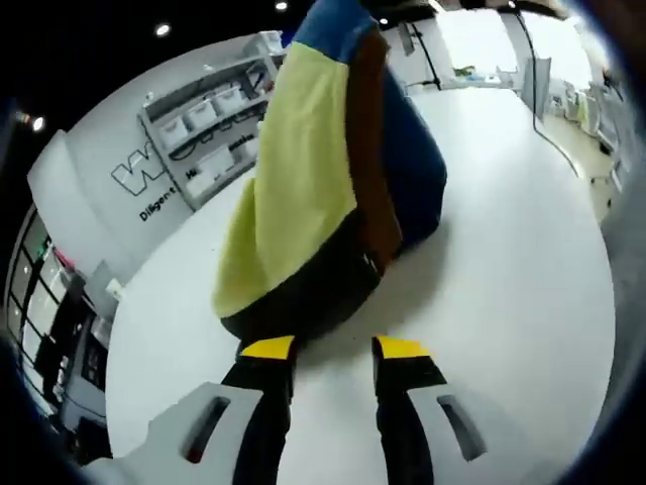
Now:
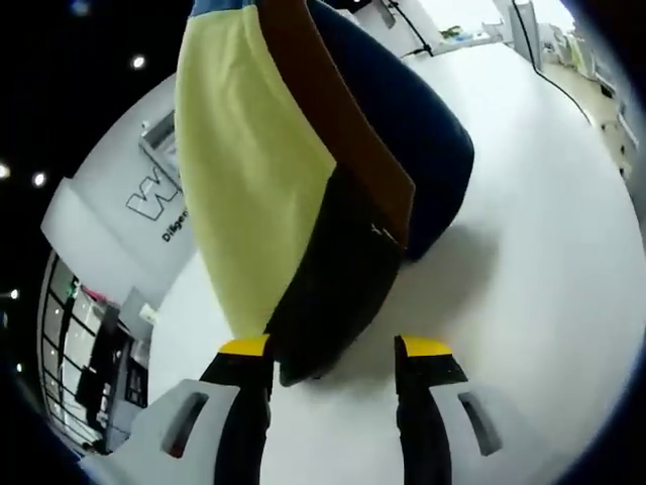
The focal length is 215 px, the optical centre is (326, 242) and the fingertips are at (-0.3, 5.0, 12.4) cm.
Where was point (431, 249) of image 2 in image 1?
[405, 252]
